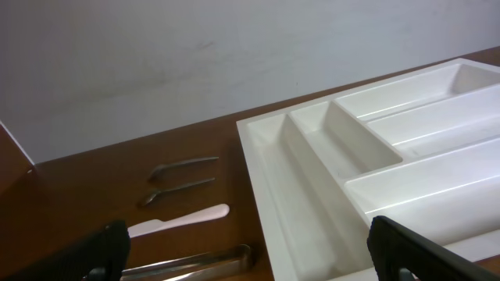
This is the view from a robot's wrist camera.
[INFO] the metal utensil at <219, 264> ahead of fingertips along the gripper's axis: 11.3cm.
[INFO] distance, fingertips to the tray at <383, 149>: 27.2cm.
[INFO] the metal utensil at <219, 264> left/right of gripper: Left.
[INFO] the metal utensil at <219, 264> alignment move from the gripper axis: Left by 3.3cm; down by 16.6cm.
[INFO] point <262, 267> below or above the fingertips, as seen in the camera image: Below.
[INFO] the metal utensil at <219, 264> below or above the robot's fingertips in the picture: Below.
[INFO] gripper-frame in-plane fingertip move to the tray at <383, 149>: Right by 16.3cm; down by 7.4cm.
